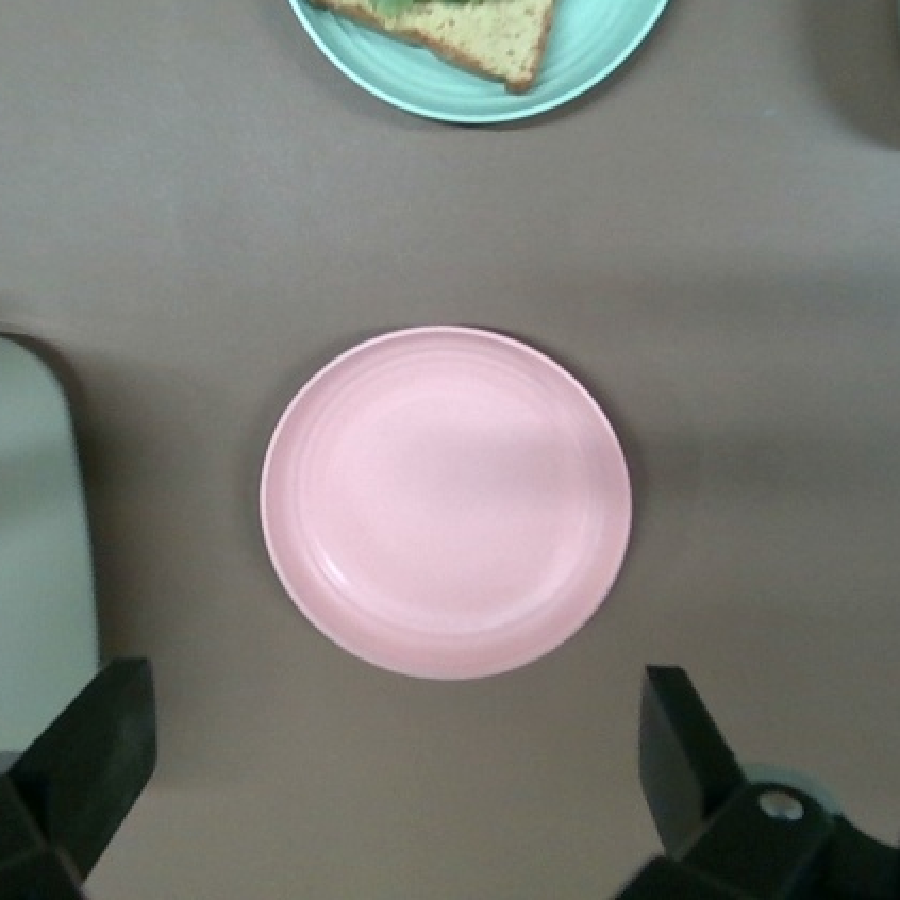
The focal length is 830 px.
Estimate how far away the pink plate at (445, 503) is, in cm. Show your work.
Real span ~ 20.3 cm
Edge pixels: (260, 503), (630, 503)
Span in the image = 630 - 260 = 370 px
Distance = focal length * real span / span in the image = 830 * 20.3 / 370 = 45.5 cm
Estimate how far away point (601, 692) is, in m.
0.48
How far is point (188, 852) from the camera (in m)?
0.52
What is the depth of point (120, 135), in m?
0.43
